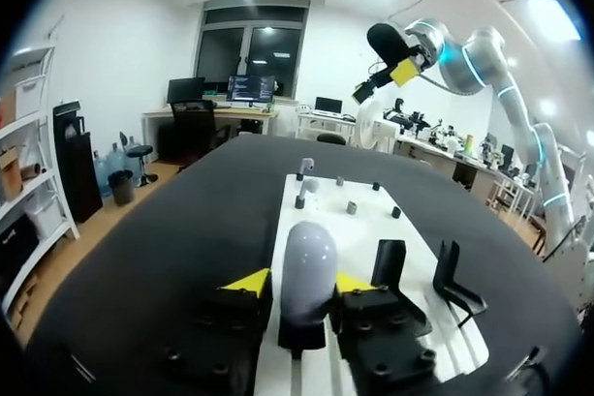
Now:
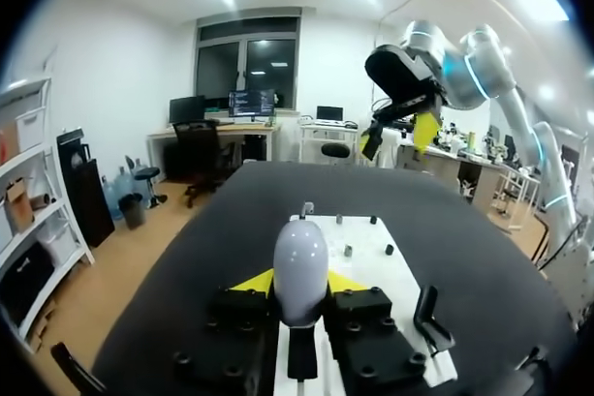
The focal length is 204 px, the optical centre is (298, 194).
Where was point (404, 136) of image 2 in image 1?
[402, 132]
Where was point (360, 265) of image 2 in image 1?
[366, 224]
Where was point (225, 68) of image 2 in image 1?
[227, 53]
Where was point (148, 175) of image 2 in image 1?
[141, 153]
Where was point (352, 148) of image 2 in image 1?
[348, 140]
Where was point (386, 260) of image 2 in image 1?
[392, 223]
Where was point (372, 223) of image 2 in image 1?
[375, 189]
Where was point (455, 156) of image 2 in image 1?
[452, 156]
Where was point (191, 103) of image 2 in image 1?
[190, 83]
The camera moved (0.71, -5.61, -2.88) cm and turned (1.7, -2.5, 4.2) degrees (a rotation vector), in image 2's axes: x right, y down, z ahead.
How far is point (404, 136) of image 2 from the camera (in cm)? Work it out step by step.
Match in image 1: (402, 132)
Lens distortion: too large to triangulate
Estimated depth ≈ 162.8 cm
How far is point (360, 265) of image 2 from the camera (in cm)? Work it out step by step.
Match in image 1: (366, 224)
Lens distortion: too large to triangulate
Estimated depth ≈ 23.2 cm
